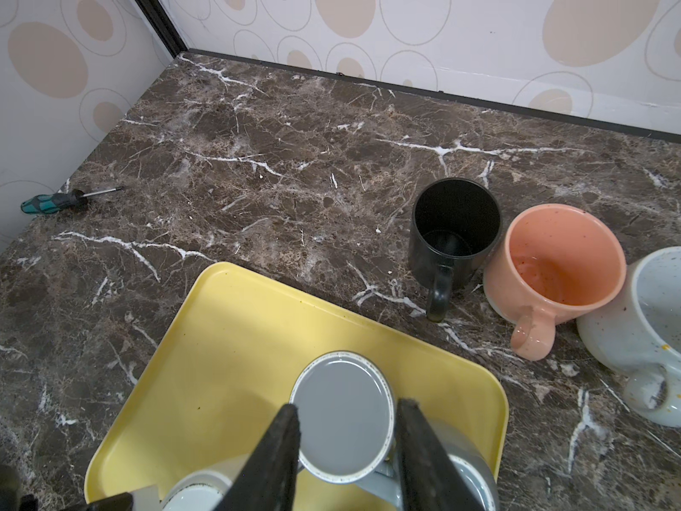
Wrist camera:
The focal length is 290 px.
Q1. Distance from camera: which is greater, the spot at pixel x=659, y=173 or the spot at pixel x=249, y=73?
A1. the spot at pixel x=249, y=73

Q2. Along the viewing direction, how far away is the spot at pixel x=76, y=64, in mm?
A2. Looks like 540 millimetres.

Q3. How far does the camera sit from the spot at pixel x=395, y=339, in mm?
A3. Close to 315 millimetres.

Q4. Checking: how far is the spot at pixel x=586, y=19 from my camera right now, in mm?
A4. Its depth is about 332 millimetres.

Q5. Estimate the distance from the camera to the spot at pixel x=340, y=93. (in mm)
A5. I'd say 493 millimetres.

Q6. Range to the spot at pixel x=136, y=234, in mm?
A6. Its depth is about 449 millimetres.

